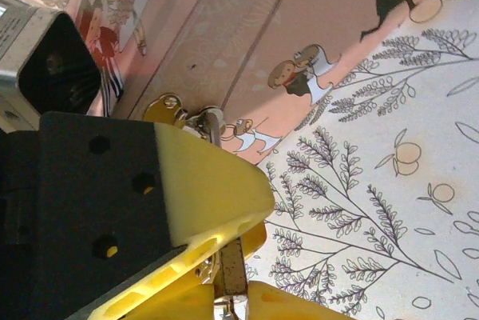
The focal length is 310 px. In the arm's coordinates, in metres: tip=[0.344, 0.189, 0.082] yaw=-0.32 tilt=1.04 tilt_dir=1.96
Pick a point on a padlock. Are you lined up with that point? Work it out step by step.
Padlock: pixel (230, 273)
Spot straight below the gripper: (229, 299)
Error right in the picture ≈ 0.005 m
Error up in the picture ≈ 0.008 m
Picture right, in the arm's axes = (cos(yaw), sin(yaw)) = (cos(-0.32), sin(-0.32)) = (0.949, -0.315)
Picture up, in the arm's axes = (-sin(yaw), cos(yaw)) = (0.315, 0.949)
Move = error right * picture right + error up * picture up = 0.005 * (0.949, -0.315) + 0.008 * (0.315, 0.949) = (0.007, 0.006) m
Target = tip + move = (0.344, 0.189) + (0.007, 0.006) = (0.351, 0.195) m
Distance to move = sqrt(0.007^2 + 0.006^2) = 0.009 m
Lined up (within 0.02 m)? 0.009 < 0.02, so yes
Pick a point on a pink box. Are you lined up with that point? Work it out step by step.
Pink box: pixel (303, 37)
Spot straight below the gripper: (229, 299)
Error right in the picture ≈ 0.016 m
Error up in the picture ≈ 0.102 m
Picture right, in the arm's axes = (cos(yaw), sin(yaw)) = (cos(-0.32), sin(-0.32)) = (0.949, -0.315)
Picture up, in the arm's axes = (-sin(yaw), cos(yaw)) = (0.315, 0.949)
Move = error right * picture right + error up * picture up = 0.016 * (0.949, -0.315) + 0.102 * (0.315, 0.949) = (0.047, 0.092) m
Target = tip + move = (0.344, 0.189) + (0.047, 0.092) = (0.391, 0.281) m
Distance to move = sqrt(0.047^2 + 0.092^2) = 0.103 m
Lined up (within 0.02 m)? 0.103 >= 0.02, so no
